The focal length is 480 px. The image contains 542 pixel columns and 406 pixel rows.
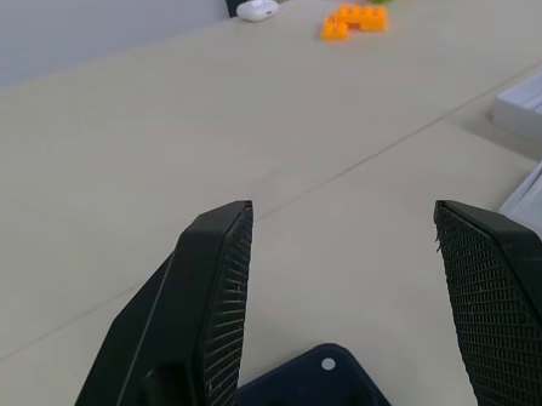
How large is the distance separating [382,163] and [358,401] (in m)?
0.18

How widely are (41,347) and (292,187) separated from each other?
0.17 meters

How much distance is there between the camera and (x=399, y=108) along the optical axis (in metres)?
0.40

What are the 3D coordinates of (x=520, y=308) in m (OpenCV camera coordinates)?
(0.035, 0.015, 0.065)

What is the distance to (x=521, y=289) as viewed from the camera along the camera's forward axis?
0.07 m

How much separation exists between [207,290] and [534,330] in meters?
0.04

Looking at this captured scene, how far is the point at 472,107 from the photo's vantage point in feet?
1.27

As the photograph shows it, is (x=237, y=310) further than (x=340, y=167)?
No

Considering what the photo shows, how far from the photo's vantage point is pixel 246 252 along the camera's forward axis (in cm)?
9.5

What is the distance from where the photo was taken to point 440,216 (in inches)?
3.96

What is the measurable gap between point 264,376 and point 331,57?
36.7 cm

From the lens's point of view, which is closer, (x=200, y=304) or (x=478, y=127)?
(x=200, y=304)

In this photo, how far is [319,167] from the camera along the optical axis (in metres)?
0.34

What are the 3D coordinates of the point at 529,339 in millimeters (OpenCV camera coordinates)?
(35, 18, 63)

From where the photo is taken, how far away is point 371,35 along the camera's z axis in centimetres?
53.5

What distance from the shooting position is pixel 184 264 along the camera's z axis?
0.07 metres

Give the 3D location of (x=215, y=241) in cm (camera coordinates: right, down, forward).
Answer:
(-0.9, 0.6, 7.7)

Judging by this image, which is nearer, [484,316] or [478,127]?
[484,316]

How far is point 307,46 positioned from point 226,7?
42.6 cm

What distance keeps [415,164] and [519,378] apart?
0.28 m

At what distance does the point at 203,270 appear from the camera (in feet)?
0.23
